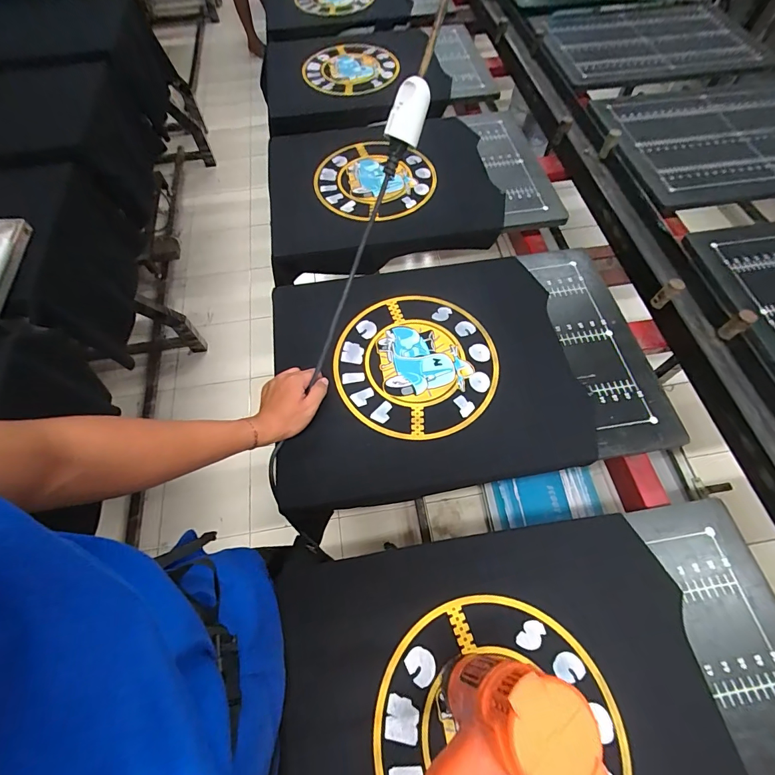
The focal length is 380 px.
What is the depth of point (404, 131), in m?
0.428
